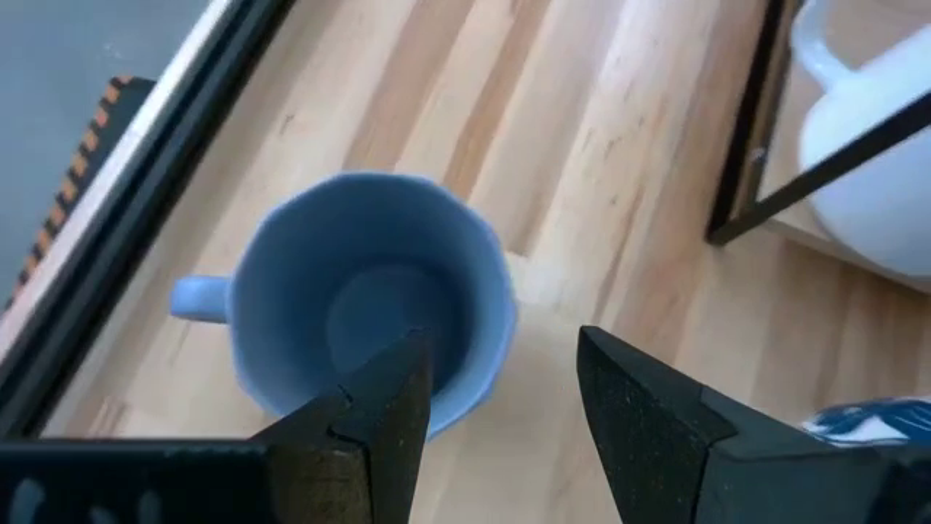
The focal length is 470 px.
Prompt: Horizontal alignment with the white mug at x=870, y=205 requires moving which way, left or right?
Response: Right!

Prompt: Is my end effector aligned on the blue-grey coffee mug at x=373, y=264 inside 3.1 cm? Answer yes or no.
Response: no

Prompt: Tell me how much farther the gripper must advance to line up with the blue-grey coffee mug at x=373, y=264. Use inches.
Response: Approx. 3.5 in.

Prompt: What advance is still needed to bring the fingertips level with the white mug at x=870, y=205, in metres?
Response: Close to 0.101 m.

